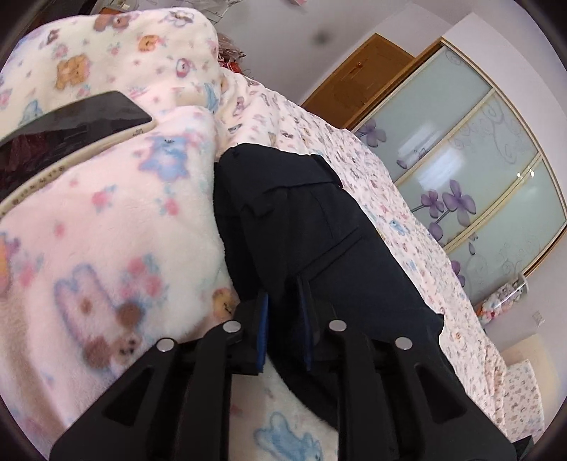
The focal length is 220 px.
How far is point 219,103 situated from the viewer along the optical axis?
223mm

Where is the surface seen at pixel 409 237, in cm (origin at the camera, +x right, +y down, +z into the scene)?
(41.6, 2.0, 63.0)

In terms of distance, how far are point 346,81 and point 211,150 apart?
3.291 meters

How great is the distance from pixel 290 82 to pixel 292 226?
3.071 meters

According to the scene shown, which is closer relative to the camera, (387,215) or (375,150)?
(387,215)

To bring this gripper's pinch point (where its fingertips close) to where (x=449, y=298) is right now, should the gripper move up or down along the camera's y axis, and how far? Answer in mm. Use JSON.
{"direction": "down", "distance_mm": 243}

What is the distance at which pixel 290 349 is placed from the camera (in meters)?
0.110

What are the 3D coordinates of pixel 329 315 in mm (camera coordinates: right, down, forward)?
(20, 36, 87)

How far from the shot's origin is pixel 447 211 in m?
1.696

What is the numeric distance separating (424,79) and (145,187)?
2652 mm

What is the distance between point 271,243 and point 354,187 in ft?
1.270

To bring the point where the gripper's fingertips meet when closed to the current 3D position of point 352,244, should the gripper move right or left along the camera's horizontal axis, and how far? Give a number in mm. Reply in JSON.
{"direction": "right", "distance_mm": 64}

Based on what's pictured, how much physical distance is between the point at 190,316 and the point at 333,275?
0.362 feet

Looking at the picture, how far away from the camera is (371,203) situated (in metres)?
0.481

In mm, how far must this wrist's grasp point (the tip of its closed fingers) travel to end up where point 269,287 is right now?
11

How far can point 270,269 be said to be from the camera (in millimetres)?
127

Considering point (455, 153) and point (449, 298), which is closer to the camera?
point (449, 298)

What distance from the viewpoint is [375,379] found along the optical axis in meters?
0.049

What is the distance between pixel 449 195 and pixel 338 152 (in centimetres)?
185.9

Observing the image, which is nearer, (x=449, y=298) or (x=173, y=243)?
(x=173, y=243)

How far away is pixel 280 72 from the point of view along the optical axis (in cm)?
221.9

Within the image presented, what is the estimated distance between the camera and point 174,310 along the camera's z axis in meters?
0.072

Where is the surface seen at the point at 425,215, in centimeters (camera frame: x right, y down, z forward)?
(141.9, -16.4, 183.7)

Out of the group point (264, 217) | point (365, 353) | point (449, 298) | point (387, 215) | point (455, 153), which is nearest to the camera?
point (365, 353)

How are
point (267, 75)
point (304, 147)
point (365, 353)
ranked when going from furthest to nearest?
point (267, 75) > point (304, 147) > point (365, 353)

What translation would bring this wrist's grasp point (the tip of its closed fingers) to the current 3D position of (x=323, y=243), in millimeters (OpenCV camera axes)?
(32, -25, 39)

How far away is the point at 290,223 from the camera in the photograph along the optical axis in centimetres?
15.4
